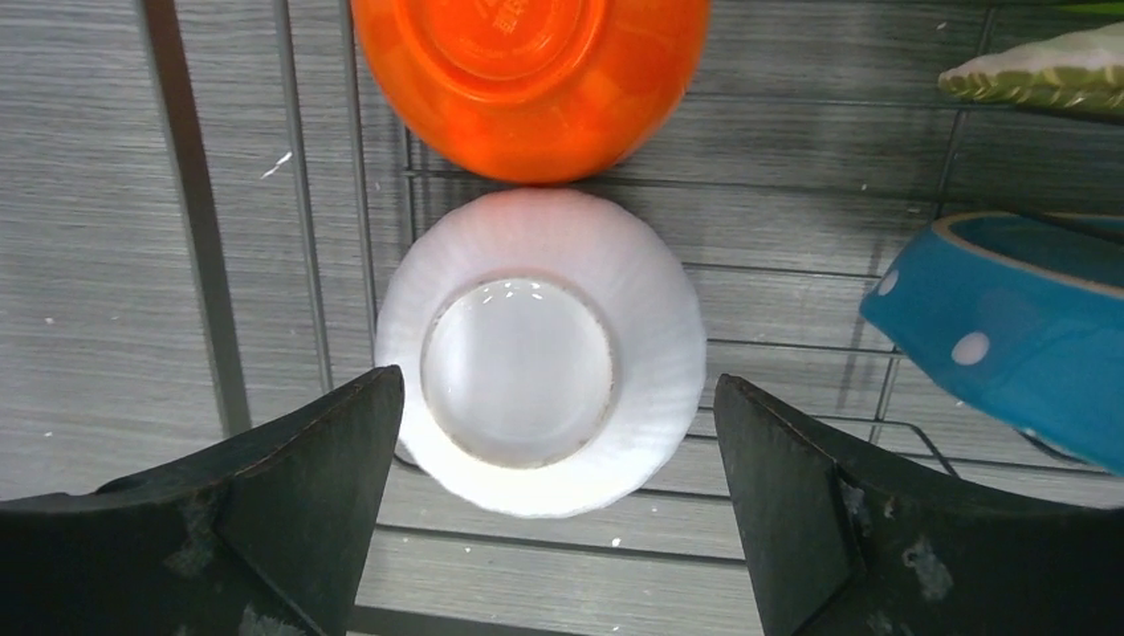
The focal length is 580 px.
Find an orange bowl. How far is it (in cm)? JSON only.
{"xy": [532, 85], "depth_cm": 14.5}
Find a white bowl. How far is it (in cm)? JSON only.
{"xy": [544, 334], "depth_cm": 15.5}
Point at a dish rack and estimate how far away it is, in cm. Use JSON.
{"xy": [806, 162], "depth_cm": 21.9}
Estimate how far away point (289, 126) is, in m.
0.235
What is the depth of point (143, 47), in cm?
22.9
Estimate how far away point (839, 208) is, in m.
0.224
